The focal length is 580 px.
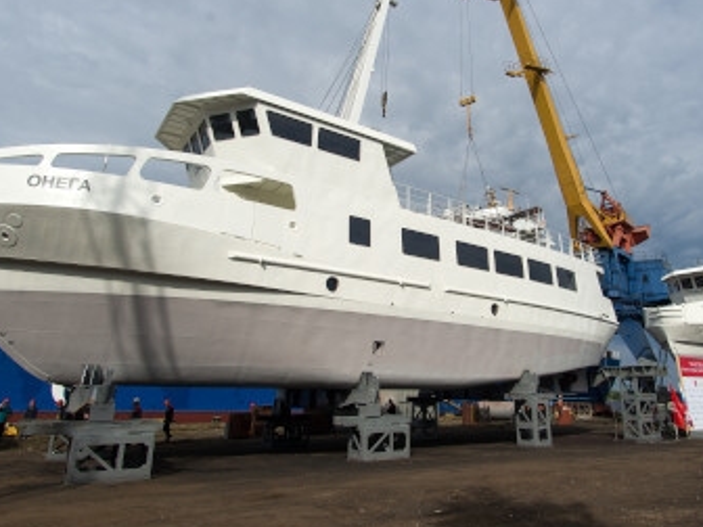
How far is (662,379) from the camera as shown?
64.7 feet

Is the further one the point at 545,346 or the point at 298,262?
the point at 545,346

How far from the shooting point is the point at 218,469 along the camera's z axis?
12.6 metres

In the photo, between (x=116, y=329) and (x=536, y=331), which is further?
(x=536, y=331)

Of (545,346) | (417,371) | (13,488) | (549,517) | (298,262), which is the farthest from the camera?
(545,346)

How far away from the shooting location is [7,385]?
2528cm

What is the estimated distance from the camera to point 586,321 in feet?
65.5

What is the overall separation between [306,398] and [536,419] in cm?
690

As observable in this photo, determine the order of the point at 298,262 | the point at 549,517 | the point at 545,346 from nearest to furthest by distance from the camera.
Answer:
1. the point at 549,517
2. the point at 298,262
3. the point at 545,346

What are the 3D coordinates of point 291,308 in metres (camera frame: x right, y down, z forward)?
(-1.20, 0.92, 12.85)

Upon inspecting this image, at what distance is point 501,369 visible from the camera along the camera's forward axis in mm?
17310

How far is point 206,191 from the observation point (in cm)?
1212

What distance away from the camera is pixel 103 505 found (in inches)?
344

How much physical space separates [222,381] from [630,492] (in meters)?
8.44

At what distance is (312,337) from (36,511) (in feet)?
20.4

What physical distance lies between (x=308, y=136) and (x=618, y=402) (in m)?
14.3

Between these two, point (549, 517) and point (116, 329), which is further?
point (116, 329)

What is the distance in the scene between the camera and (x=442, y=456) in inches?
580

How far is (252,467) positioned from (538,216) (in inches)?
530

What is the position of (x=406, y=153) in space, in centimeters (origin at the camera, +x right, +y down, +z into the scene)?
(158, -302, 1549)

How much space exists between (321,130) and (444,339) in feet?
20.8

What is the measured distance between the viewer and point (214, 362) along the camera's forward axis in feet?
42.0

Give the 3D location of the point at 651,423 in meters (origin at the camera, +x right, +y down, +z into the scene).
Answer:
(10.06, 5.25, 18.77)
